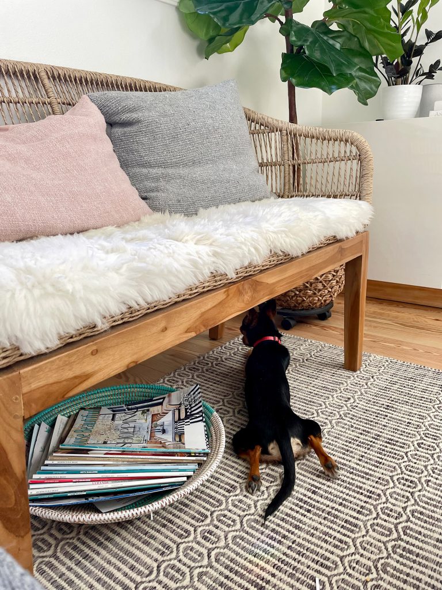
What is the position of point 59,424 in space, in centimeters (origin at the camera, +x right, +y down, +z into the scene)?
(-32, 26, 91)

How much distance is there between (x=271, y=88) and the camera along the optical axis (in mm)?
2094

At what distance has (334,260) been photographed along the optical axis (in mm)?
1158

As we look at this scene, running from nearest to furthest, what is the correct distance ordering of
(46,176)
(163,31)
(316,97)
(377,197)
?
(46,176) → (163,31) → (377,197) → (316,97)

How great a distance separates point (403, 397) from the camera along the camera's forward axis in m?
1.21

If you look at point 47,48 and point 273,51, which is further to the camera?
point 273,51

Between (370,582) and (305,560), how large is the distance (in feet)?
0.32

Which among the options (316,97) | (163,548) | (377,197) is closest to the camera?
(163,548)

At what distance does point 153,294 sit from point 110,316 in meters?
0.07

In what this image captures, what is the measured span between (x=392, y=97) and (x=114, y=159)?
129 centimetres

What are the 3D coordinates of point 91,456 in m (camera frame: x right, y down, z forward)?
(-0.22, 0.27, 0.79)

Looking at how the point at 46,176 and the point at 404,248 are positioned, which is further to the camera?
the point at 404,248

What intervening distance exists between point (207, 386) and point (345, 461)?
468 millimetres

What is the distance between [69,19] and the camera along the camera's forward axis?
136 centimetres

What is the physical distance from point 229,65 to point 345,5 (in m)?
0.49

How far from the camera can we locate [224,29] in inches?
65.6

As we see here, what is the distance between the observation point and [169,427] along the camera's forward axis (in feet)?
2.96

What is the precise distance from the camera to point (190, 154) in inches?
49.6

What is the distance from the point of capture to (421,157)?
5.82ft

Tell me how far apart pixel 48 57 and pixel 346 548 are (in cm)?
143

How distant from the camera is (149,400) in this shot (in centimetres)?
102

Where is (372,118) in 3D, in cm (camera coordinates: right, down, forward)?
(71, -83, 218)

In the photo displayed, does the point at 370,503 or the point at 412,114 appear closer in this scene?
the point at 370,503
